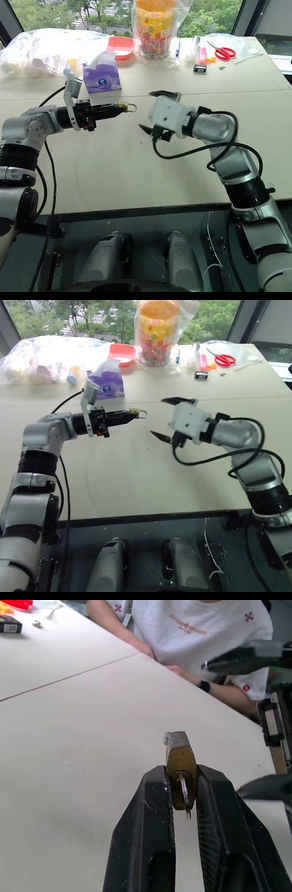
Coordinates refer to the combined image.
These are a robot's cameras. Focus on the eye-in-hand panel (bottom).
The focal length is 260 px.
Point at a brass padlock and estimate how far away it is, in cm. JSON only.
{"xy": [181, 768], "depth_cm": 9.5}
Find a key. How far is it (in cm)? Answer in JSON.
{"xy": [185, 794], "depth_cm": 9.0}
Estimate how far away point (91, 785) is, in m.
0.244
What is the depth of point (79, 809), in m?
0.218
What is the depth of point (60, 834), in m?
0.193
